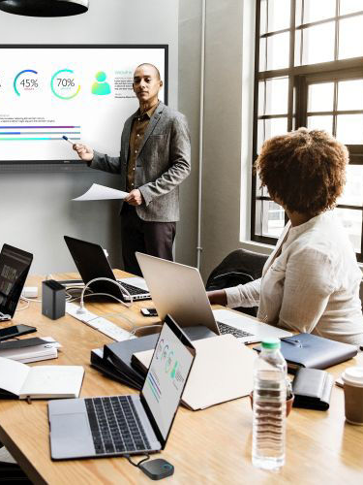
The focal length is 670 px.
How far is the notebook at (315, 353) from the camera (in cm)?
191.2
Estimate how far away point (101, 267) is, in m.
2.883
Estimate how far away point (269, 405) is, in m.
1.325
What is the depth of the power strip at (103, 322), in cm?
241.2
